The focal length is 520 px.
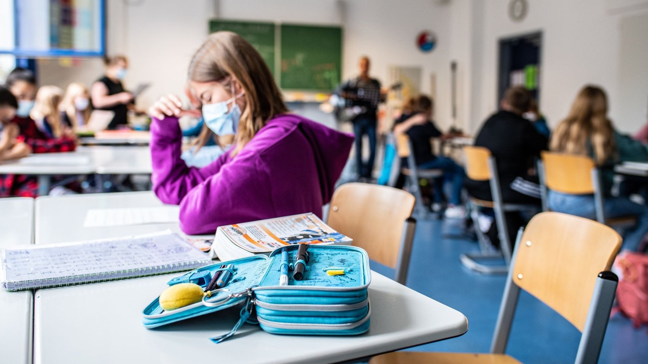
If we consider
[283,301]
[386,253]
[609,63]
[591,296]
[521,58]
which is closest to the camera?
[283,301]

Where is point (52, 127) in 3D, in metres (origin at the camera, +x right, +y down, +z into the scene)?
(-2.02, -0.41, 3.90)

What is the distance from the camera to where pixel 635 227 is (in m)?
2.91

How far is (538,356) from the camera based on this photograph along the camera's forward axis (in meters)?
1.96

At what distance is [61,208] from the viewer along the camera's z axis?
1.57 m

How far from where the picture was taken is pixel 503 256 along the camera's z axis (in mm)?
3258

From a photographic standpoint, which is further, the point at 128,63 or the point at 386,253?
the point at 128,63

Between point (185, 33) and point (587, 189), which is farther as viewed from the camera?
point (185, 33)

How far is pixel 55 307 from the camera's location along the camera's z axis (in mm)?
779

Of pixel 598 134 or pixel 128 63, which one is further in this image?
pixel 128 63

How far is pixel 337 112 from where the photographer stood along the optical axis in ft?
23.7

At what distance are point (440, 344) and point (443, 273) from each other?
1028 mm

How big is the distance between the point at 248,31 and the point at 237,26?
16cm

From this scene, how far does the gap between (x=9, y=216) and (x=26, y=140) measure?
6.40ft

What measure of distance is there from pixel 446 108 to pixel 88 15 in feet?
17.2

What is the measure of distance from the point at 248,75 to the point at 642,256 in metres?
2.01

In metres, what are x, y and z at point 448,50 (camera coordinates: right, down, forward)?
(1.97, -2.09, 8.31)

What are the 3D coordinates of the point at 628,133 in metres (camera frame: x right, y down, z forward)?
(3.00, -0.48, 5.17)

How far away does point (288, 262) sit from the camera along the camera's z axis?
0.77 meters

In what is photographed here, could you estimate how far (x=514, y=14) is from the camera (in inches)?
270

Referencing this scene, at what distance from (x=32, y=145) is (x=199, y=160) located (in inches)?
56.1

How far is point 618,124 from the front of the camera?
5.32 meters

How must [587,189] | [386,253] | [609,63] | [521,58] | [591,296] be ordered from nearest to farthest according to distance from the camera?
[591,296] < [386,253] < [587,189] < [609,63] < [521,58]
